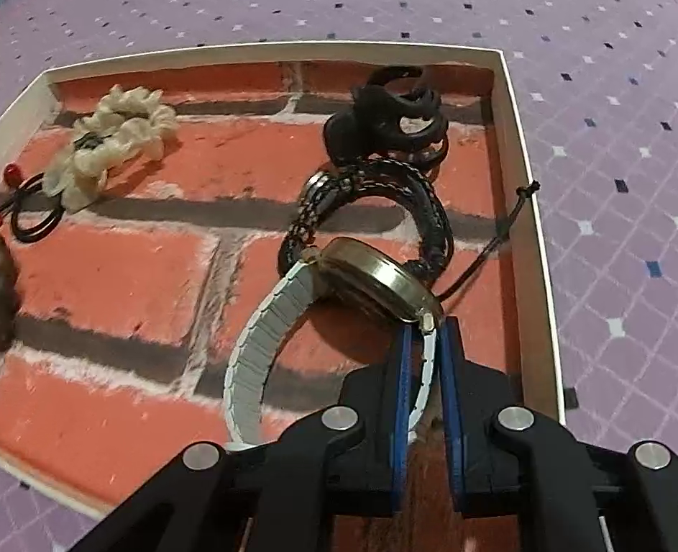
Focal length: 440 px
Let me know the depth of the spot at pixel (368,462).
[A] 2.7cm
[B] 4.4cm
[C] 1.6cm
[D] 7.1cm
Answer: [D] 7.1cm
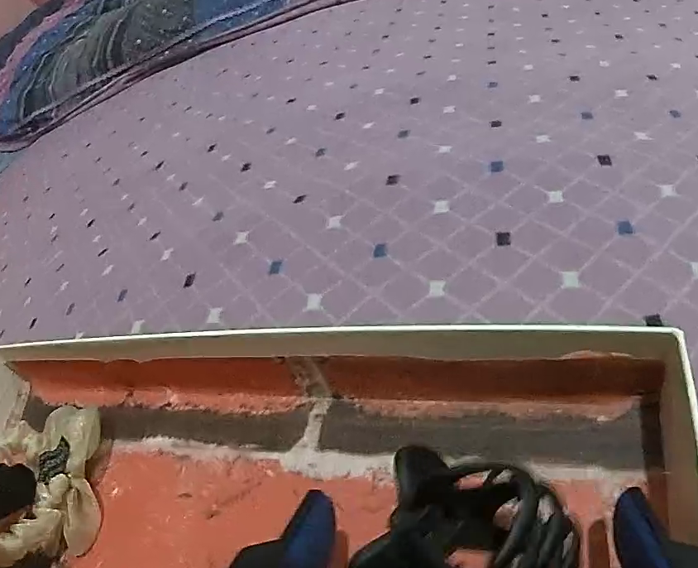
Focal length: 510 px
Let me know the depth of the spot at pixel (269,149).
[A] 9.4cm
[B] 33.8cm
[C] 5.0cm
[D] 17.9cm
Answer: [B] 33.8cm
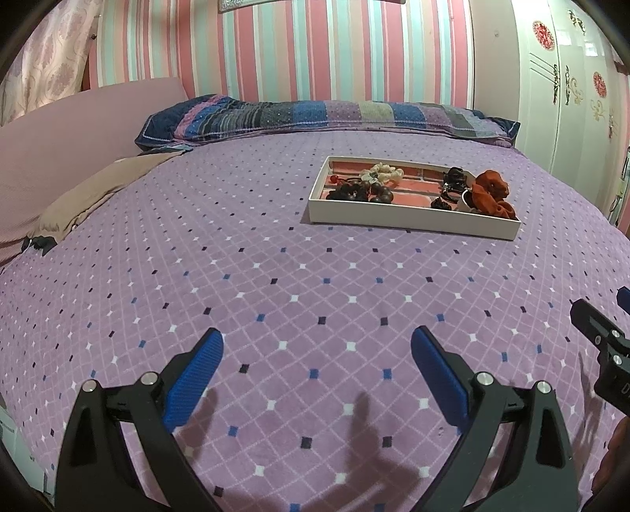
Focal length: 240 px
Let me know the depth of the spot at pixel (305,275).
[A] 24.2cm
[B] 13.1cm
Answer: [A] 24.2cm
